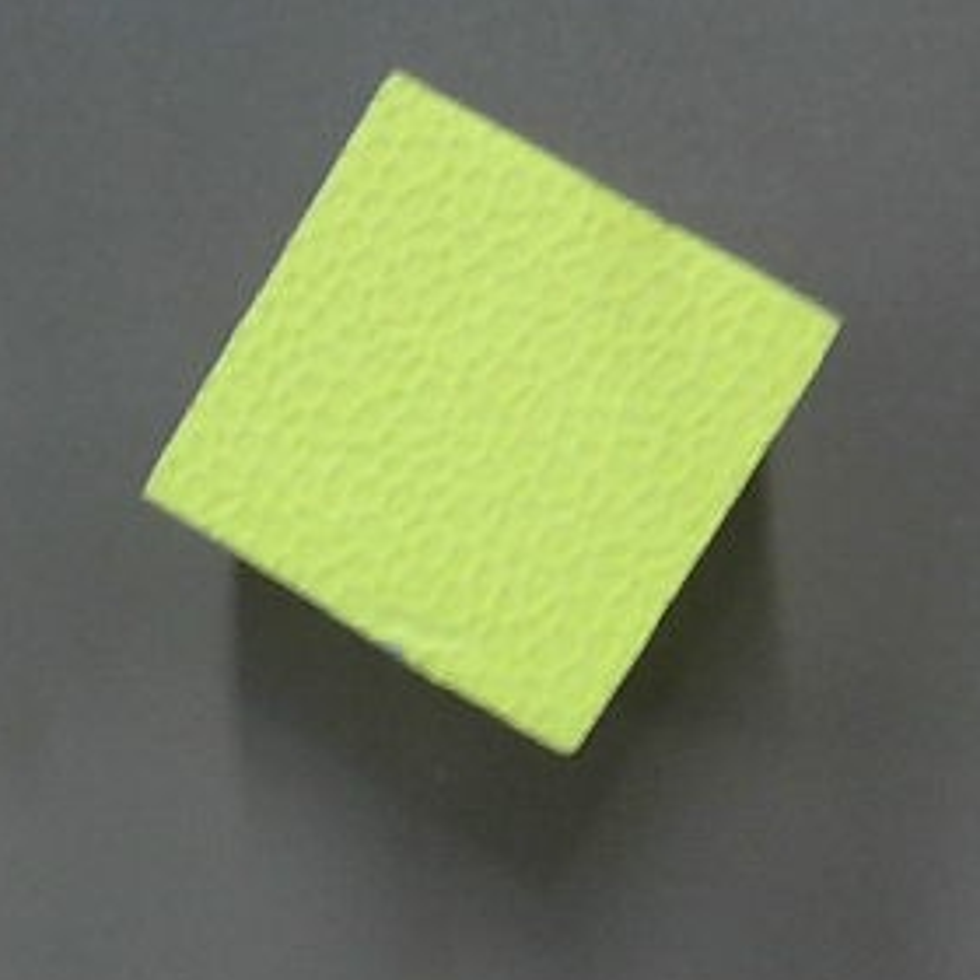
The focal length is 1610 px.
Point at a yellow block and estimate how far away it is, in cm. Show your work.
Position in the image: (495, 393)
Edge pixels: (270, 279), (705, 540)
Apparent size = √((705 − 270)² + (540 − 279)²) = 507 px
Real size ≈ 5.8 cm
Distance = focal length × real size / apparent size = 1610 × 5.8 / 507 = 18.4 cm
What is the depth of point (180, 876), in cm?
24.6
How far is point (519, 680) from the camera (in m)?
0.184
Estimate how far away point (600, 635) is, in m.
0.183
